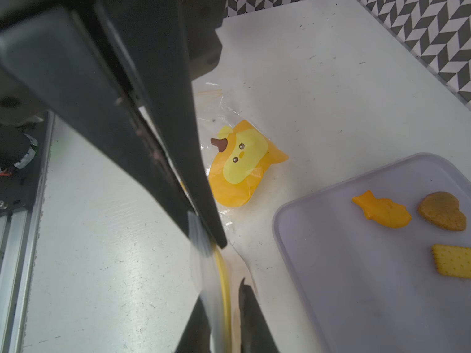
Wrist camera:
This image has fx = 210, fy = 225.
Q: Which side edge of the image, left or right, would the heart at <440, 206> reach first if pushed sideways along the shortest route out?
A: Right
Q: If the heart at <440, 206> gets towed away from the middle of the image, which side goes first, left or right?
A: Right
